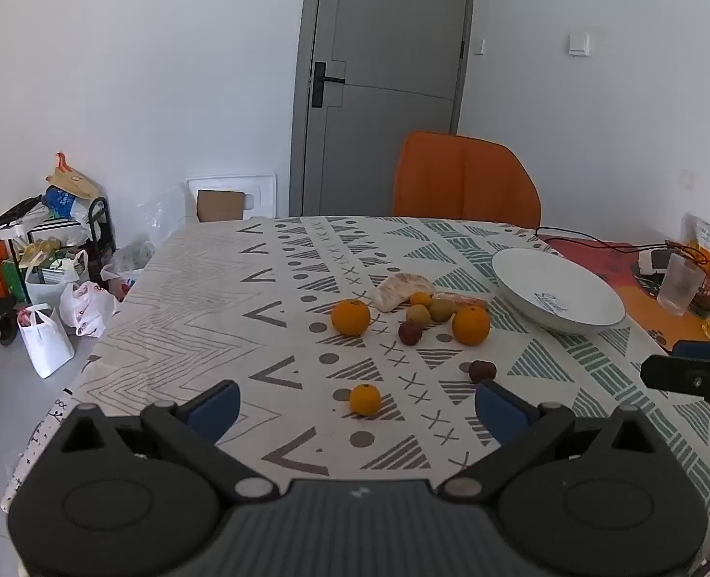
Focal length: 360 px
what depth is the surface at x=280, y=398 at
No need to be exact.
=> 274 millimeters
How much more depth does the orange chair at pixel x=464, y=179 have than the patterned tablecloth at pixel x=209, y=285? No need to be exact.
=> 548 millimeters
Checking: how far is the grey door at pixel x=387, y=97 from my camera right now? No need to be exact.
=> 1635 millimeters
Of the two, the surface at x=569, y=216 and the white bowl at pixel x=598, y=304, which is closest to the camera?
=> the white bowl at pixel x=598, y=304
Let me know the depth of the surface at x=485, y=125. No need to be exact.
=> 1536 millimeters
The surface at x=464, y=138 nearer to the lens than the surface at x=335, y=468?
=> no
